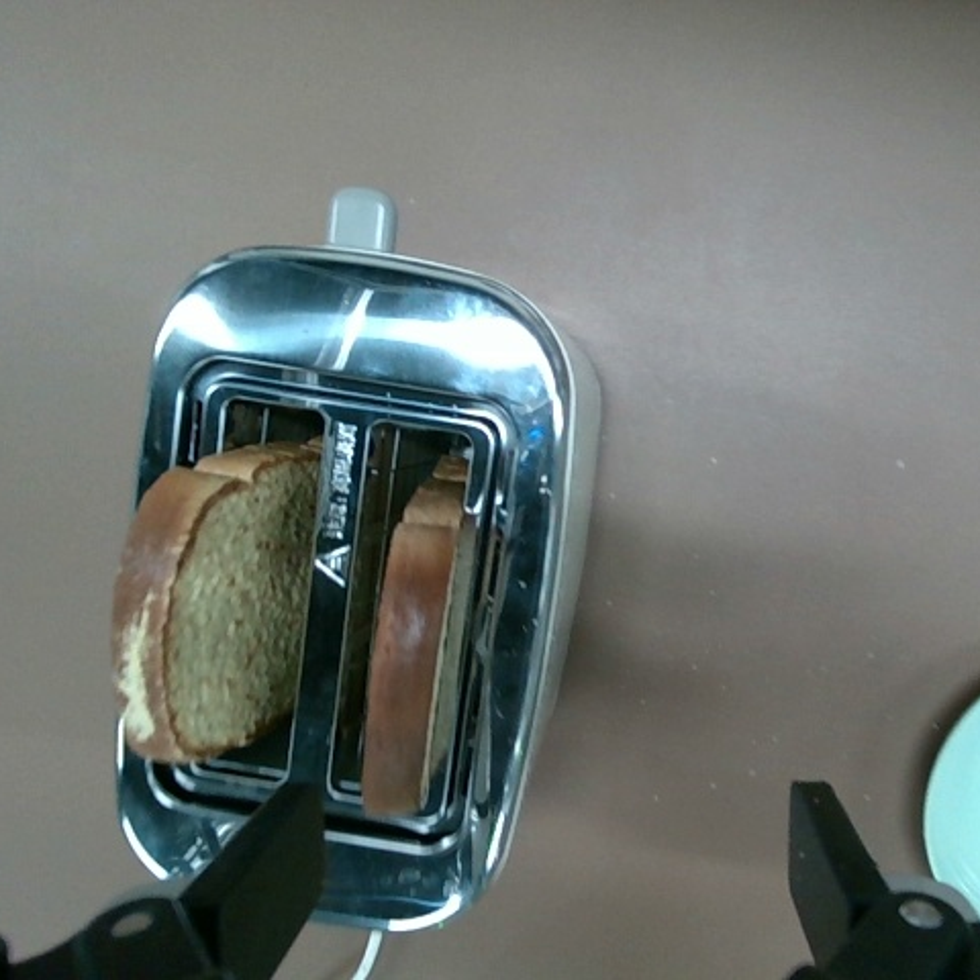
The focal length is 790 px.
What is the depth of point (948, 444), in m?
0.447
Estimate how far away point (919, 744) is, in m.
0.466
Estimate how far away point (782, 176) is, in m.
0.434
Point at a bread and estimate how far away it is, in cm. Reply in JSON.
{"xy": [215, 576], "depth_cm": 25.5}
